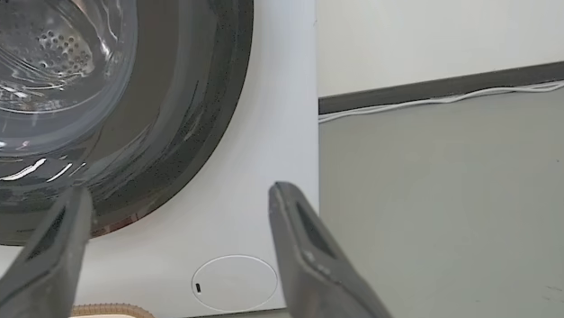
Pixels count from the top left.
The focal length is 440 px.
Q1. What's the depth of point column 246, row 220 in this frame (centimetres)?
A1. 52.0

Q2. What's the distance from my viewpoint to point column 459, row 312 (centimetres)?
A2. 66.8

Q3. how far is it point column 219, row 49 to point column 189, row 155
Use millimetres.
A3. 118

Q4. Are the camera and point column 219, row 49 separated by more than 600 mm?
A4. no

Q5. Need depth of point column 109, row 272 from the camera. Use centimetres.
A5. 53.3

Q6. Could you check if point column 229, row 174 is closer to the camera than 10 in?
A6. no

